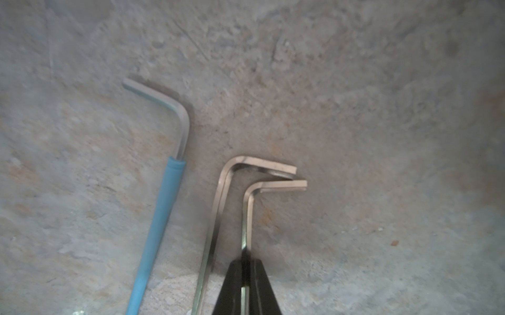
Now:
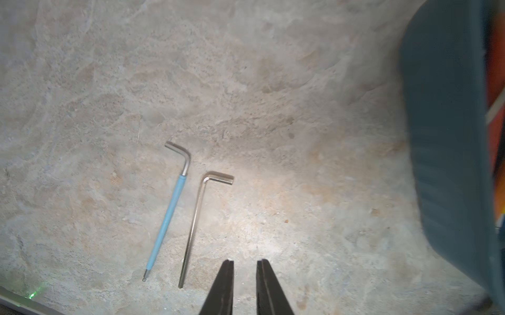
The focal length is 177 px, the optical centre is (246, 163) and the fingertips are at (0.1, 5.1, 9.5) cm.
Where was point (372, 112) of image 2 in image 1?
out of view
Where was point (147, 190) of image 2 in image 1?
[99, 194]
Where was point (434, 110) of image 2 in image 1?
out of view
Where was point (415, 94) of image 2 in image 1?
out of view
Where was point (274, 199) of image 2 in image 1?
[377, 203]
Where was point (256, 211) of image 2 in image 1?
[336, 228]
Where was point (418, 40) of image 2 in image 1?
out of view
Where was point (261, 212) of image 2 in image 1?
[346, 228]
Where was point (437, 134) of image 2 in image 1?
out of view
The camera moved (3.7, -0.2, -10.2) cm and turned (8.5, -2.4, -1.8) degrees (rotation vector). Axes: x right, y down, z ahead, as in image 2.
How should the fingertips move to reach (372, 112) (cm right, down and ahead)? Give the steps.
Same point in image 1: out of view, so can't triangulate
Depth by eye ≈ 16.0 cm
Right of the camera ≈ 11.4 cm
Down from the camera ≈ -4.3 cm
From the fingertips = (right, down, depth) - fingertips = (11.4, -4.3, 16.0) - (0.1, 5.1, 9.5) = (11.3, -9.4, 6.5) cm
Between the fingers? no
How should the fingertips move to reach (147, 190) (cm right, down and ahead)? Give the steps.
Same point in image 1: (99, 194)
Lens distortion: small
Corrected for the turn = (99, 194) rotated by (-8.5, 2.4, 1.8) degrees = (105, 216)
Shift in x = 105 - 147 = -42 px
Pixels from centre = 105 - 246 = -141 px
Depth = (focal length · move right - pixels from centre · move ahead) / shift = (177 · 3.7 - (-141) · (-10.2)) / (-42) = (654.9 - 1438.2) / (-42) = -783.3 / (-42) = 18.6 cm
Right of the camera ≈ -10.4 cm
Down from the camera ≈ 2.6 cm
From the fingertips = (right, down, depth) - fingertips = (-10.4, 2.6, 18.6) - (0.1, 5.1, 9.5) = (-10.5, -2.5, 9.1) cm
Between the fingers? no
